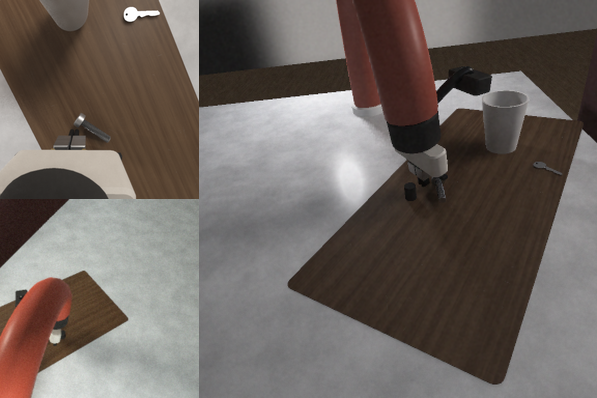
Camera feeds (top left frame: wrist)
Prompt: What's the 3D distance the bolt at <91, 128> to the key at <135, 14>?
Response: ~7.3 in

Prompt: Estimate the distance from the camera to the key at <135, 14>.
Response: It's about 5.7 in away.

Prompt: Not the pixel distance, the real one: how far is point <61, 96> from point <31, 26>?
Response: My estimate is 4.9 in.

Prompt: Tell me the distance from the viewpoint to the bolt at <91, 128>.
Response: Estimated at 5.6 in.

